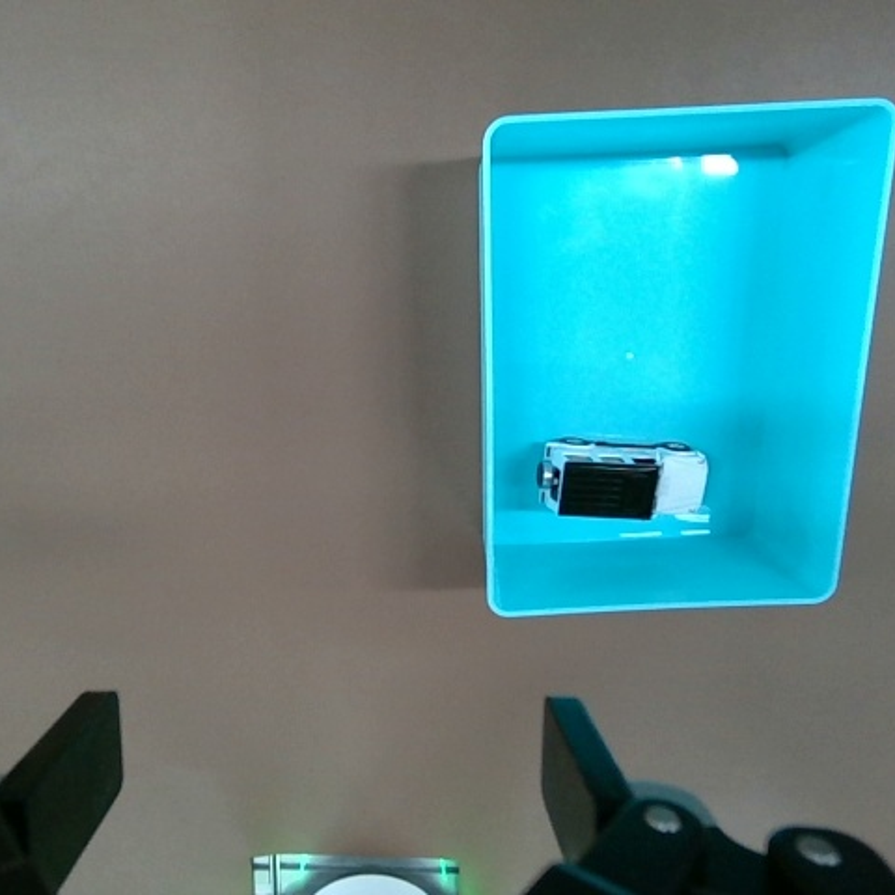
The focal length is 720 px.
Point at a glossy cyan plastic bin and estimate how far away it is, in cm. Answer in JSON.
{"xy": [681, 261], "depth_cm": 53.3}
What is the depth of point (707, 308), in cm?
54.2
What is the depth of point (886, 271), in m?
0.533
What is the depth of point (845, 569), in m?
0.595
